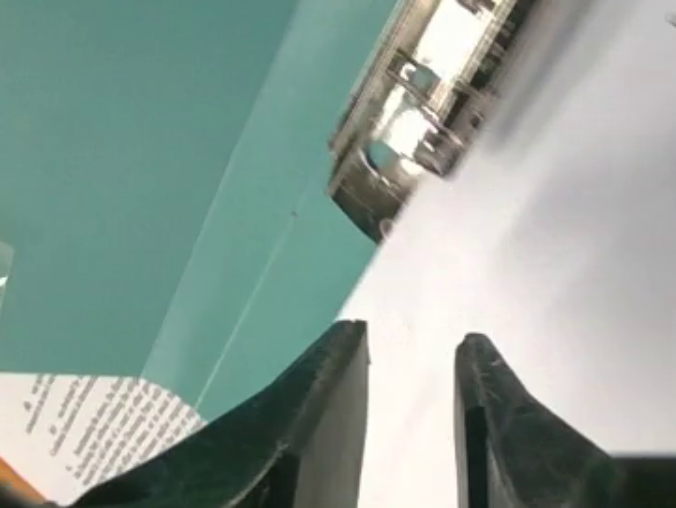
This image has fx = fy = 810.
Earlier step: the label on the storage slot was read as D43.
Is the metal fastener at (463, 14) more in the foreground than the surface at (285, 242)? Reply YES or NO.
YES
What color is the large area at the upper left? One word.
Teal
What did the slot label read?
The slot label read D43.
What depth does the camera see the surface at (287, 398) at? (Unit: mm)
106 millimetres
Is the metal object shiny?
Yes, the metal object is shiny.
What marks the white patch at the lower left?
Lines of small printed text
